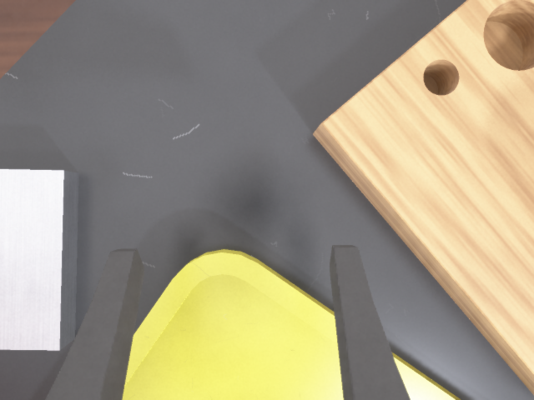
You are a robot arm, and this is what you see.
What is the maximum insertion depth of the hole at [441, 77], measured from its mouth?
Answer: 0.02 m
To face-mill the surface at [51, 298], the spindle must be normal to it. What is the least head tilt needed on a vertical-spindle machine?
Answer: 0°
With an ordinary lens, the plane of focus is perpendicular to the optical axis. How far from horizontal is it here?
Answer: 1°
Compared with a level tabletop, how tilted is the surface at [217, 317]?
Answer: 0°
